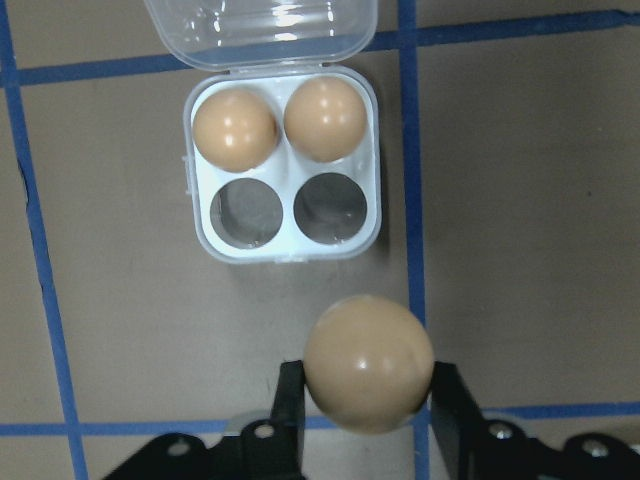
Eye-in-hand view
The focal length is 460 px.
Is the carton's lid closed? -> No, it is open.
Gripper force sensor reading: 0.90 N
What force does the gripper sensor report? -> The gripper sensor reports a force of 0.90 N.
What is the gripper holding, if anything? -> The gripper is holding a brown egg.
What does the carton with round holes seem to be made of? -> White and clear plastic
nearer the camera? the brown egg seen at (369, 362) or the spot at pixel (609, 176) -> The brown egg seen at (369, 362)
